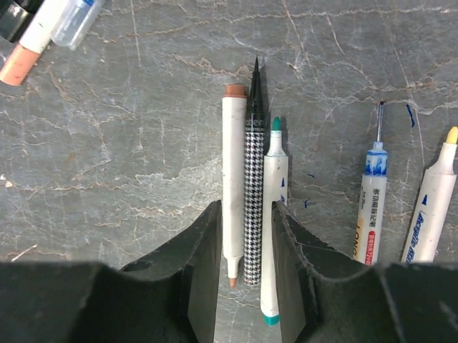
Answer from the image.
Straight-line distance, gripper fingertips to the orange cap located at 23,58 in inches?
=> around 6.9 inches
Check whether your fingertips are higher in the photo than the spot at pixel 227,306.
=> yes
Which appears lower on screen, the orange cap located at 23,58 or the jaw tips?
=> the jaw tips
